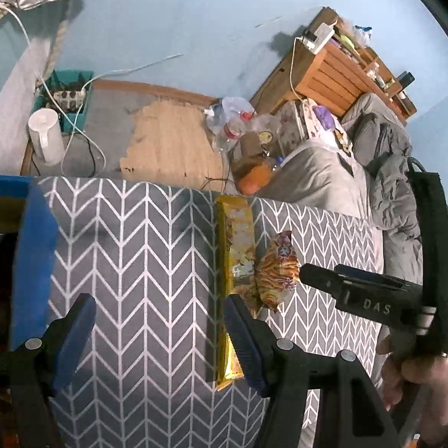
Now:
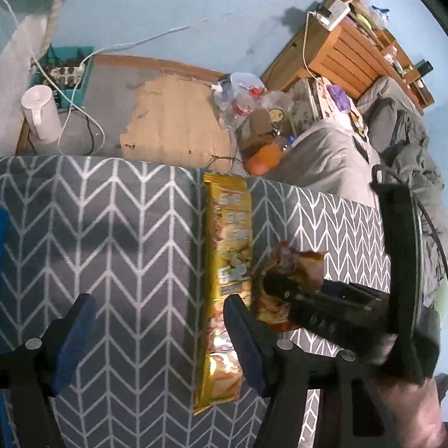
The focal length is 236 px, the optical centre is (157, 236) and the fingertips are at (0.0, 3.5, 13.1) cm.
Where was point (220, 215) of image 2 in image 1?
[230, 226]
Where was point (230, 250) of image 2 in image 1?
[239, 251]
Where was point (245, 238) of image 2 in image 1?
[249, 243]
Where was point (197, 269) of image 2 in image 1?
[214, 269]
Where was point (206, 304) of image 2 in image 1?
[222, 296]
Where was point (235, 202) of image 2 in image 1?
[241, 215]
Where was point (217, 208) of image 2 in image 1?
[228, 220]
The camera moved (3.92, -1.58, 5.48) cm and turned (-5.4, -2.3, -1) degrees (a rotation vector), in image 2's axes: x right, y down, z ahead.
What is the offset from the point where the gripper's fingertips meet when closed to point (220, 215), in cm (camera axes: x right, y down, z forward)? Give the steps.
Match in image 1: (230, 226)
Lens distortion: too large to triangulate
Estimated depth ≈ 19.3 cm
Right of the camera = (x - centre x) * depth / focal length = (220 - 157) * 19.3 / 236 = 5.2 cm
Down from the camera = (y - centre y) * depth / focal length = (215 - 236) * 19.3 / 236 = -1.7 cm
From the fingertips = (right, down, depth) - fingertips = (5.2, -1.7, 19.3) - (0.0, 3.5, 13.1) = (5.2, -5.2, 6.2) cm
Is that point where the fingertips would close? no
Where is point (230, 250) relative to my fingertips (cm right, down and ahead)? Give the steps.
Match in image 1: (239, 251)
Lens distortion: too large to triangulate
Estimated depth ≈ 19.0 cm
Right of the camera ≈ 6.1 cm
Down from the camera ≈ 1.1 cm
From the fingertips = (right, down, depth) - fingertips = (6.1, 1.1, 19.0) - (0.0, 3.5, 13.1) = (6.1, -2.4, 5.9) cm
Is that point where the fingertips would close? no
